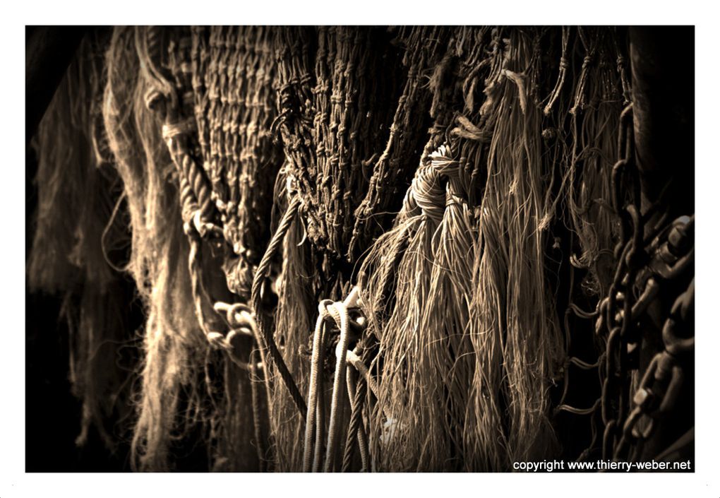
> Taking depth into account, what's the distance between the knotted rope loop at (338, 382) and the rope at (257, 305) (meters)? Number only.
0.26
